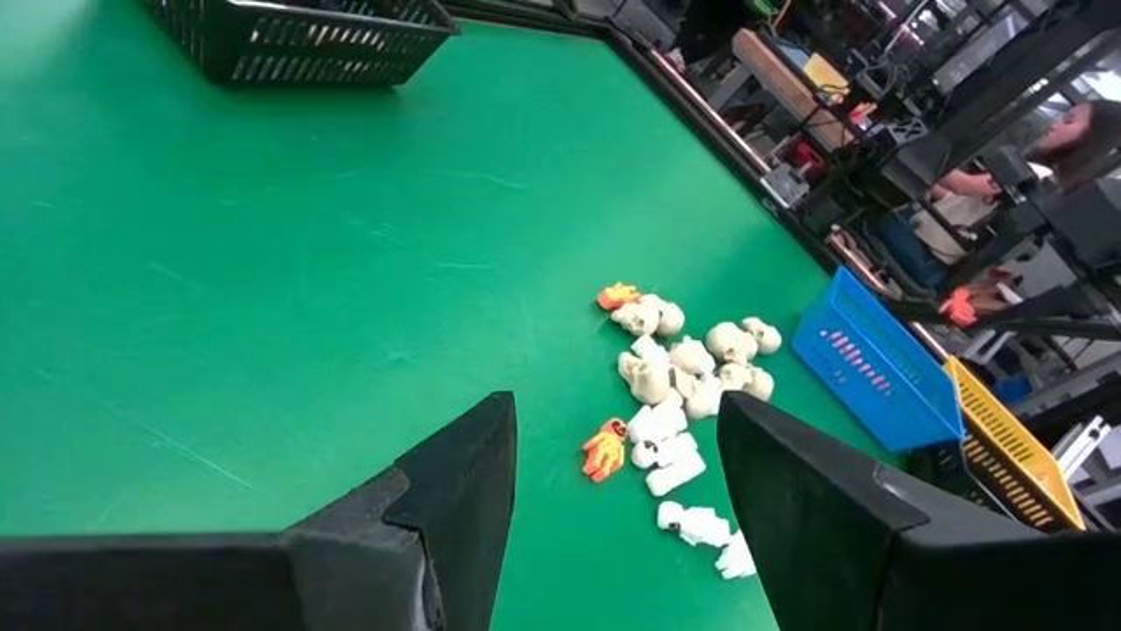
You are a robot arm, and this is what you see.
The span of the blue basket at pixel 859,349 along its longest direction is 147 mm.
The nearer to the camera, of the blue basket at pixel 859,349 and the small orange figurine at pixel 605,446, is the small orange figurine.
